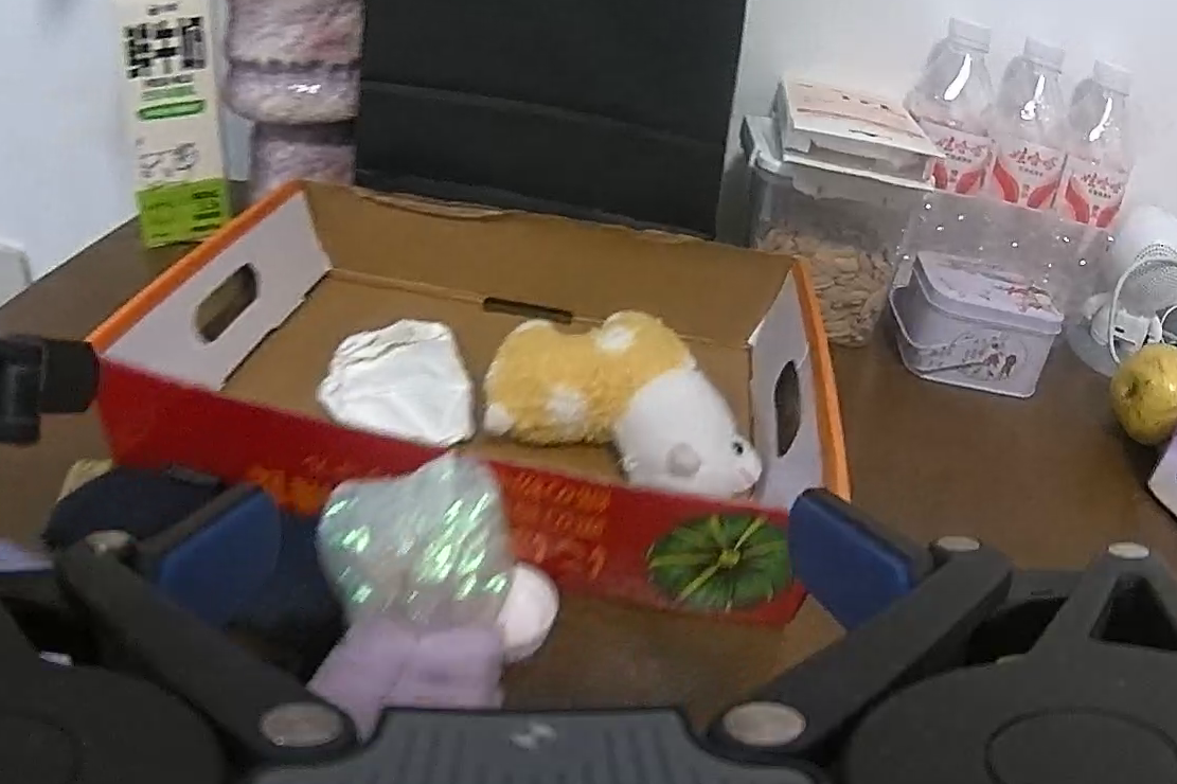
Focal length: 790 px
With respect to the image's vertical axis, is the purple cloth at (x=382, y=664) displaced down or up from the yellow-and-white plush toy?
Down.

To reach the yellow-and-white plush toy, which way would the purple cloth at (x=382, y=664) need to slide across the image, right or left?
Right.

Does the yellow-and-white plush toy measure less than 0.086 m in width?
Yes.

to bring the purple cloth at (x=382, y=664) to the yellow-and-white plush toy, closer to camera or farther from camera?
Farther.

